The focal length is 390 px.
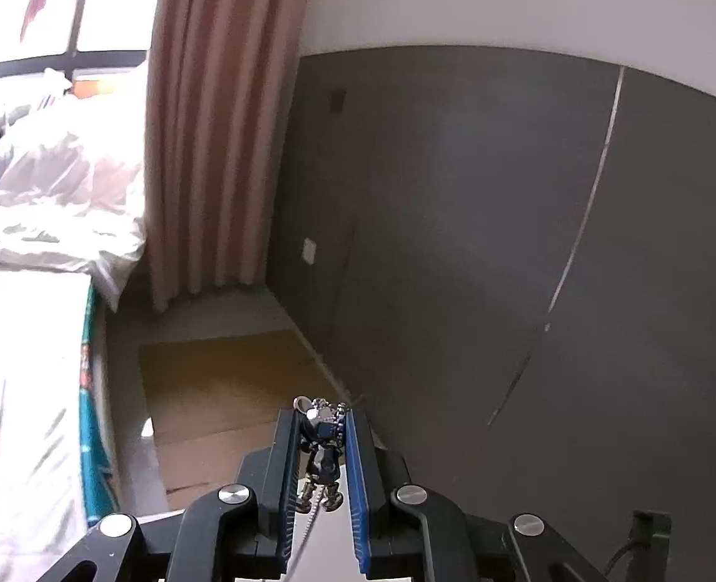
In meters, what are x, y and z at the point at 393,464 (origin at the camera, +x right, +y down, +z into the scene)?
(0.010, 0.046, 0.095)

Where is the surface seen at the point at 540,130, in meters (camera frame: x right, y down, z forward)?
(0.383, -0.335, 0.688)

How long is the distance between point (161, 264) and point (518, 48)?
55.39 inches

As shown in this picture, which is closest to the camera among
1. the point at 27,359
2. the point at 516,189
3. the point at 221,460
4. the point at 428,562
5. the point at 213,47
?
the point at 428,562

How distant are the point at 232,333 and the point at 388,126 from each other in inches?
40.17

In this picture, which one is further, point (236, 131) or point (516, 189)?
point (236, 131)

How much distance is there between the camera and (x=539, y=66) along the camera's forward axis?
0.657m

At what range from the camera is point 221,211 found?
5.171 feet

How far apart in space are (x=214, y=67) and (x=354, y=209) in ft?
2.644

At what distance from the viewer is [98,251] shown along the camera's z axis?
0.980 metres

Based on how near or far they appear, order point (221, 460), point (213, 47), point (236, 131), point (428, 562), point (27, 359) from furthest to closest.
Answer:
point (236, 131), point (213, 47), point (221, 460), point (27, 359), point (428, 562)

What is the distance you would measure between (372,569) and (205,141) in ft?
5.197

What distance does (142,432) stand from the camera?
0.975m

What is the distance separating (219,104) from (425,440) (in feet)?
4.674

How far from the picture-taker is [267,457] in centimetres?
9.3

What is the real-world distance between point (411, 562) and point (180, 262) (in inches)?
66.70

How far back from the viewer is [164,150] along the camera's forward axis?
49.64 inches

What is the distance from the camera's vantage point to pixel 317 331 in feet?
5.033

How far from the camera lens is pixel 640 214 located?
53.3 cm

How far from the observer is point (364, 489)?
81mm

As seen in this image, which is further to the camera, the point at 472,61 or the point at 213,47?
the point at 213,47

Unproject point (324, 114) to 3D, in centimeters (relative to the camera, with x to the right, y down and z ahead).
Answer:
(-11.5, -68.9, 139.2)

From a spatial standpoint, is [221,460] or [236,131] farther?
[236,131]
